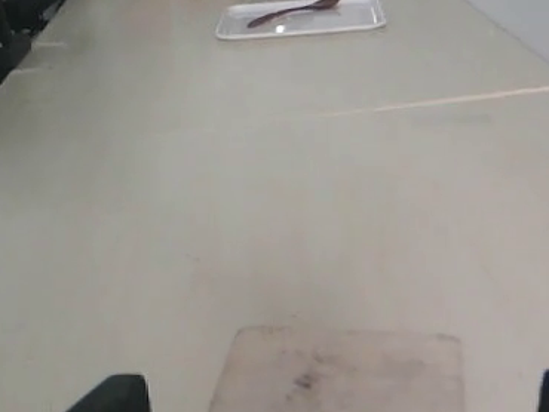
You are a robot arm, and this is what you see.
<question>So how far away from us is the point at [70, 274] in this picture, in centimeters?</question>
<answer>about 60 centimeters</answer>
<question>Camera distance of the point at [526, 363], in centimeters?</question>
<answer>about 45 centimeters</answer>
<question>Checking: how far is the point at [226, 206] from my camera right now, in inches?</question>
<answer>about 26 inches</answer>
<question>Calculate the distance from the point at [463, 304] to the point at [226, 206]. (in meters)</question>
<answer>about 0.25 meters</answer>
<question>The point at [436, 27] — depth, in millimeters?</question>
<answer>about 1107 millimeters</answer>
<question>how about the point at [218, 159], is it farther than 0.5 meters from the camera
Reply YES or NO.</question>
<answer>YES</answer>
